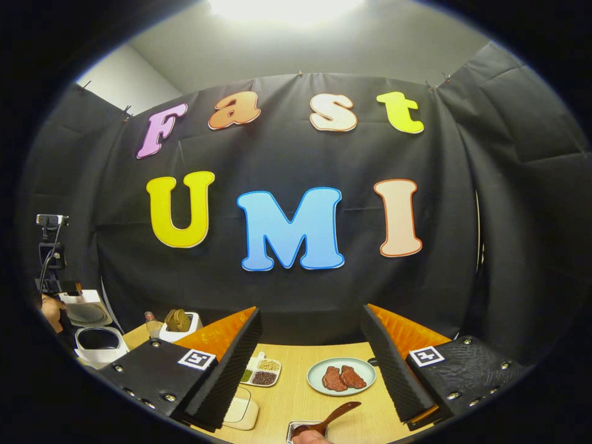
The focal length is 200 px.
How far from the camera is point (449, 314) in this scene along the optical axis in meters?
0.55

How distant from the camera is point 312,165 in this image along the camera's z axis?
26.72 inches

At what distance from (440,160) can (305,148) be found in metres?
0.57

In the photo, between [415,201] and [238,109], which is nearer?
[415,201]

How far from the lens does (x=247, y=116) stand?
708 millimetres

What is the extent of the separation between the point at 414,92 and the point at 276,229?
1.05m

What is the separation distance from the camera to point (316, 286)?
2.128ft

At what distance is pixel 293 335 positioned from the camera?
640mm

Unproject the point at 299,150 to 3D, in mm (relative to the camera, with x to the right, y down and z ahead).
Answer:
(9, -302, 687)

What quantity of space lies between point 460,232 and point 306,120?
0.81m

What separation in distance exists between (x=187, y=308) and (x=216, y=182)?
1.988 feet

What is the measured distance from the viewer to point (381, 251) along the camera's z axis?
63.2cm

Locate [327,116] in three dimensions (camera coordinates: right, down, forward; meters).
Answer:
(0.122, -0.493, 0.693)

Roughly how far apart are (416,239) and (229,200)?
27.82 inches

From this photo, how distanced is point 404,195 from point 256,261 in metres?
0.60

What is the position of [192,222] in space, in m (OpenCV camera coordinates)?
(-0.401, 0.002, 0.690)

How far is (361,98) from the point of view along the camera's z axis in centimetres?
69.0

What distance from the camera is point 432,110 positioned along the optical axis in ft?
2.13

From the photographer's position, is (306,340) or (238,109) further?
(238,109)

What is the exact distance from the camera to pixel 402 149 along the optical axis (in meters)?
0.65
